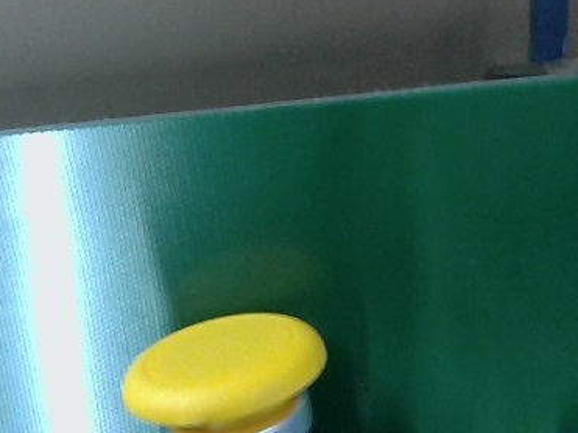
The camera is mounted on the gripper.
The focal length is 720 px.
Looking at this picture, how long is the yellow button? A rough figure will do. Write numbers in words.
four centimetres
Checking: how far is the yellow button from my camera right now? A rough figure will do. Write numbers in words.
thirteen centimetres
